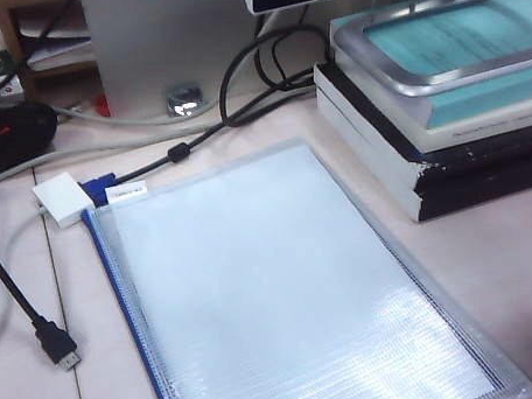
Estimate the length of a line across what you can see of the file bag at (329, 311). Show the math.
Real size ≈ 24.4 cm
Opposite edges: (151, 384), (426, 273)
Size in the image = sqrt((426 - 151)^2 + (384 - 273)^2) = 297 px
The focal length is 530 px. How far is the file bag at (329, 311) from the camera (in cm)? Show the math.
Depth = focal length * real size / size in the image = 530 * 24.4 / 297 = 43.5 cm
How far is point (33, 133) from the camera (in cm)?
55.9
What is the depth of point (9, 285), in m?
0.408
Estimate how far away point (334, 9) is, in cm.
57.1
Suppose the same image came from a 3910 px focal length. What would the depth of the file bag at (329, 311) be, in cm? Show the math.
Depth = focal length * real size / size in the image = 3910 * 24.4 / 297 = 321.2 cm
